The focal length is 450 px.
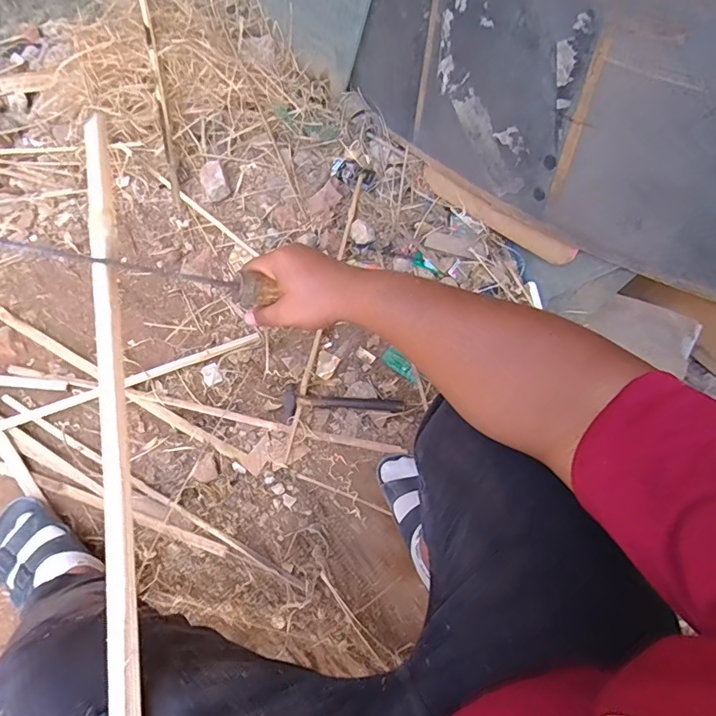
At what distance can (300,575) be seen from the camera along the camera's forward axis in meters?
0.744

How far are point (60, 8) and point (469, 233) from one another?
5.097 ft

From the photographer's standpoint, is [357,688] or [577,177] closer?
[357,688]

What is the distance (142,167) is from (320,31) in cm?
63.5

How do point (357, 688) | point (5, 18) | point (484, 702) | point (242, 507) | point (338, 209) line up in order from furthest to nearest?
point (5, 18) > point (338, 209) > point (242, 507) > point (357, 688) > point (484, 702)

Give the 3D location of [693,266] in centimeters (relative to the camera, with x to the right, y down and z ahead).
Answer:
(58.4, -15.9, 78.8)

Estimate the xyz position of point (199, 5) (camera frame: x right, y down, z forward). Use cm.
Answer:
(-48.5, -107.6, 137.8)

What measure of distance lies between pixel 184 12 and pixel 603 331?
1.473 metres

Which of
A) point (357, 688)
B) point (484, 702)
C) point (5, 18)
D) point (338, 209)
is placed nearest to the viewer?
point (484, 702)

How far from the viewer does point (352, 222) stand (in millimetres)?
1084

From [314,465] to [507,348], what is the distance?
0.567m

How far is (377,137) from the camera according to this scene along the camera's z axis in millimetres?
1204

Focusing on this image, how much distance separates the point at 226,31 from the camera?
1.361 m

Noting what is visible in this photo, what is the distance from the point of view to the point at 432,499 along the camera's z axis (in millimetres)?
441

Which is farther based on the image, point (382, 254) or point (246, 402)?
point (382, 254)

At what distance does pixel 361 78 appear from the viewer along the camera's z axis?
1243 mm

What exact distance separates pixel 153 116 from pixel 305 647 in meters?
1.307

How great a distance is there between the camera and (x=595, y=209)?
2.697 ft

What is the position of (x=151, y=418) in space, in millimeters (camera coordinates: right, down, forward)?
(-403, 119, 890)

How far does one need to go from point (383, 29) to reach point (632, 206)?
0.756 metres

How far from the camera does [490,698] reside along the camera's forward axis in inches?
13.15

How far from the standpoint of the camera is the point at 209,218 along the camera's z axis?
1.109 metres
